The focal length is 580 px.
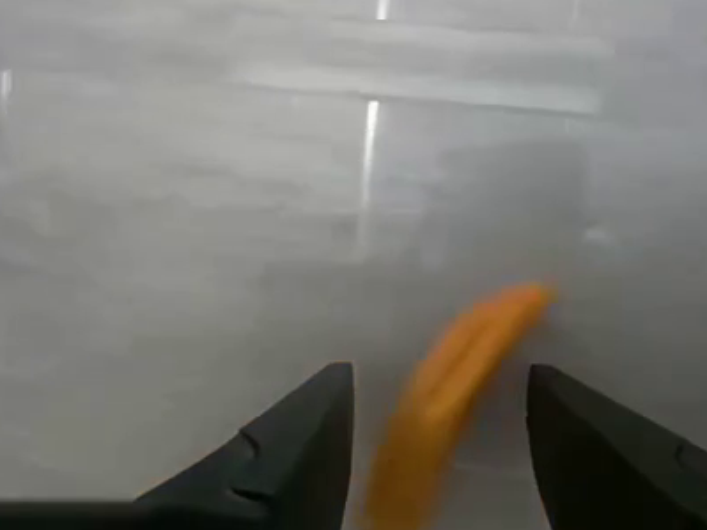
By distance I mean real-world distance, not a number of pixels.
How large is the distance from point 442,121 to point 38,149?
0.091 meters

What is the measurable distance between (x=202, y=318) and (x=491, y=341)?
0.063 m

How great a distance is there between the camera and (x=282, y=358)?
12.5 cm

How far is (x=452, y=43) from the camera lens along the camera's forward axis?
0.111 meters

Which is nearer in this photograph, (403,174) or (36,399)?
(403,174)

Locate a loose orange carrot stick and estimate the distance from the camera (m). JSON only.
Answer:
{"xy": [450, 408], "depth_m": 0.109}

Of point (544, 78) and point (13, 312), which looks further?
point (13, 312)

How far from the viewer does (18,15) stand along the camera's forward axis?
13.3cm

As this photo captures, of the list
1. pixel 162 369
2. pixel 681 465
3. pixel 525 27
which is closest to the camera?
pixel 681 465

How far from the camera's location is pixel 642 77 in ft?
0.338

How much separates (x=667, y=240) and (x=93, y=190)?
121 mm

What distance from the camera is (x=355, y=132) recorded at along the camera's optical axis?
11.7 cm

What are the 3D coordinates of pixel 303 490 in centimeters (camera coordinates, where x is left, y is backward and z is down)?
(0.6, -6.6, 2.6)

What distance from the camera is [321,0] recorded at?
0.380ft

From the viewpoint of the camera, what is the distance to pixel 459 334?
111mm

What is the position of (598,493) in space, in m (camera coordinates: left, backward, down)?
(-0.033, -0.074, 0.031)

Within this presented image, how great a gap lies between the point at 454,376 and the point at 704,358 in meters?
0.048

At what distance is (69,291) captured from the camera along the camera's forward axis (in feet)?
0.447
